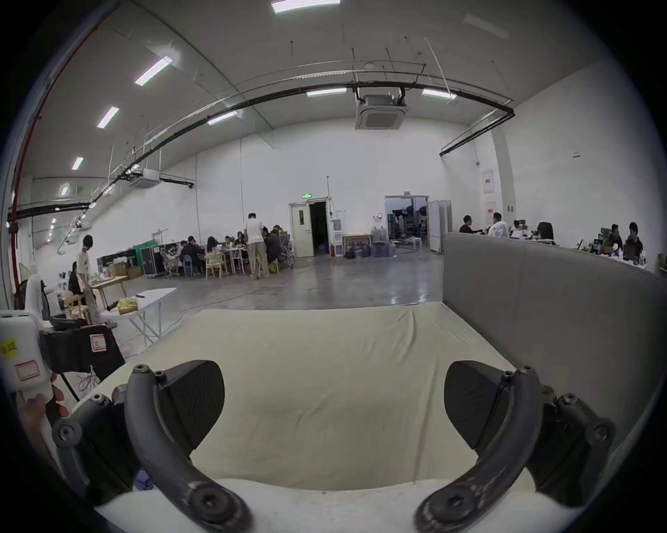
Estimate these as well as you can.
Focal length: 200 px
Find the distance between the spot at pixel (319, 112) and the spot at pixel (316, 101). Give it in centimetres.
approximately 71.7 cm
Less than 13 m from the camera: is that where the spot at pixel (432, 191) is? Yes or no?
yes
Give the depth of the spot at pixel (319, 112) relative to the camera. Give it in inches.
approximately 219.5 in
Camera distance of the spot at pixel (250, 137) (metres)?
approximately 6.389 m
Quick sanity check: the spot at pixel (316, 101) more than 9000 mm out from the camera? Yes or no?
no
